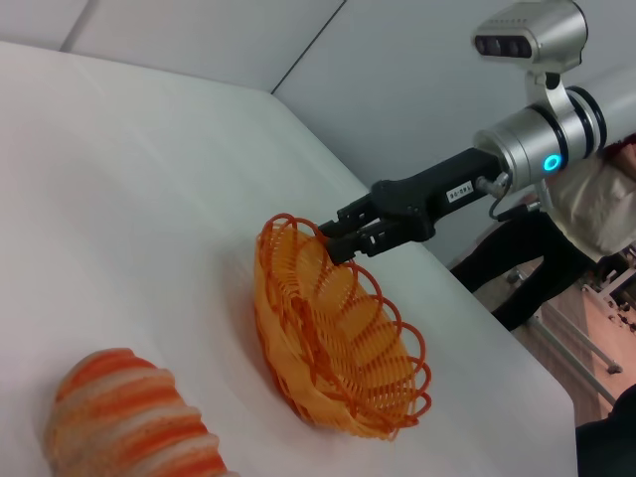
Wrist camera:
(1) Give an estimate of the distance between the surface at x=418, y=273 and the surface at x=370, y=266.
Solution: roughly 113 millimeters
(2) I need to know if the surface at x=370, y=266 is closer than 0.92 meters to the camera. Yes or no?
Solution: yes
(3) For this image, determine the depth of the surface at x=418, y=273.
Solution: roughly 714 millimeters
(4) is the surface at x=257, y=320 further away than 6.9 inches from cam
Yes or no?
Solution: yes
